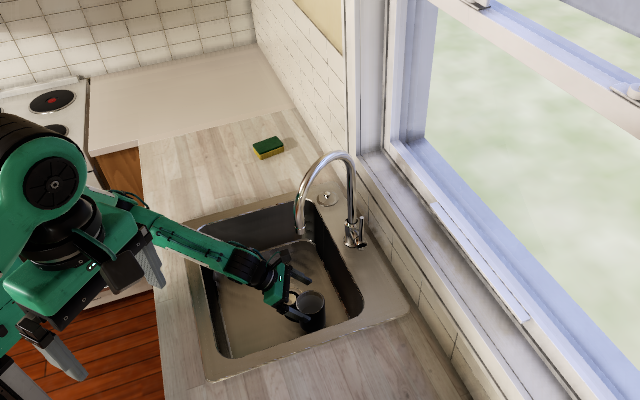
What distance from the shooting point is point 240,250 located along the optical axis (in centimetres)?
113.7

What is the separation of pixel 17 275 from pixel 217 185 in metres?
1.146

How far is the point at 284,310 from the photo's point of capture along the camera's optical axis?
3.815 feet

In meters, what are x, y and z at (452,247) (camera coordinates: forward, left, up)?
(0.996, -0.283, -0.102)

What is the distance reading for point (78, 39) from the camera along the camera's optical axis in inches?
80.01

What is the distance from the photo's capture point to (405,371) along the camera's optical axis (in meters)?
1.024

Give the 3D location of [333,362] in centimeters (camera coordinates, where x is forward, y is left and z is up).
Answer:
(105.0, -3.0, -36.6)

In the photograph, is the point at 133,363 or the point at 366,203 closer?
the point at 366,203

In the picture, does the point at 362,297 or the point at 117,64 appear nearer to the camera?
the point at 362,297

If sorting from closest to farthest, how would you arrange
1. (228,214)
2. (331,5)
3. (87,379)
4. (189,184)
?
(331,5) → (228,214) → (189,184) → (87,379)

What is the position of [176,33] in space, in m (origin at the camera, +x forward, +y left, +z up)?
(2.154, 0.664, 0.770)

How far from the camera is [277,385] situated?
1019 mm

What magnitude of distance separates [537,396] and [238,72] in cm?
176.4

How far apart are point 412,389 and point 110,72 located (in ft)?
6.345

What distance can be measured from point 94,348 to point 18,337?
1.486 meters

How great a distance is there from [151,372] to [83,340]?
40.6cm

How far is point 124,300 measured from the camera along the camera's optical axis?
2.333m

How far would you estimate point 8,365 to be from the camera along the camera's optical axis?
1028 millimetres

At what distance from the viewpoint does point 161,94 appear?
6.541ft

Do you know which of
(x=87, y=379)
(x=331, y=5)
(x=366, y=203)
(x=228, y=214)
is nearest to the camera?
(x=331, y=5)

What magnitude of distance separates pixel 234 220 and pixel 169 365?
1.580ft

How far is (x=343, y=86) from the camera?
1.218 metres
